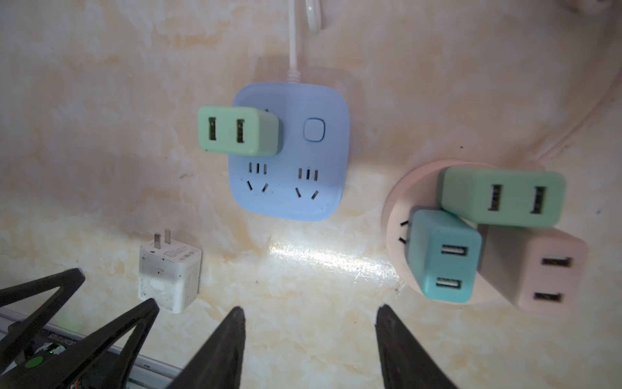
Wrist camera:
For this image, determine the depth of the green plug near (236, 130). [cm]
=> 12.7 centimetres.
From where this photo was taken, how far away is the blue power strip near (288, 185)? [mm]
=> 174 millimetres.
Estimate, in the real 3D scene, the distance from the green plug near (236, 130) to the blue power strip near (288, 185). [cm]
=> 6.0 centimetres.
